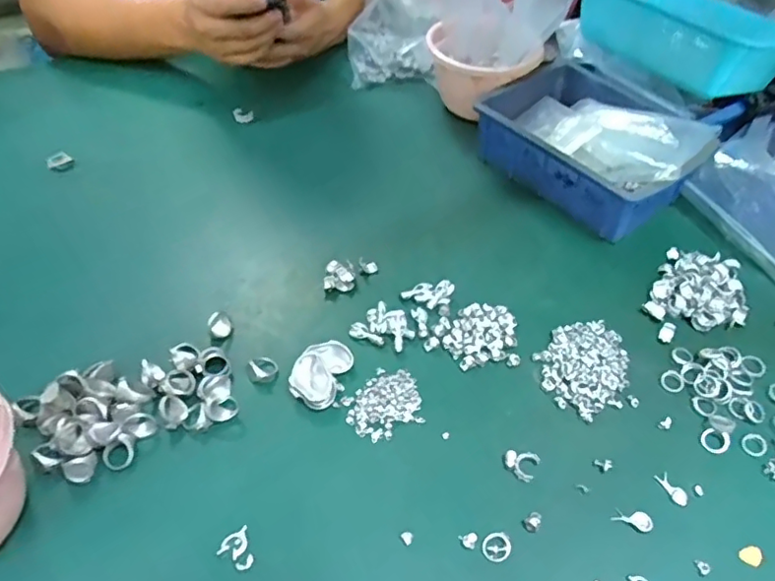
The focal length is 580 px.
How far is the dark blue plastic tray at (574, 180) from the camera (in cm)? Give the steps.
Edge pixels: (501, 88), (674, 200)
Actual span: about 25.1 cm
Span in the image = sqrt((674 - 501)^2 + (200 - 88)^2) = 206 px
Distance = focal length * actual span / span in the image = 580 * 25.1 / 206 = 70.7 cm
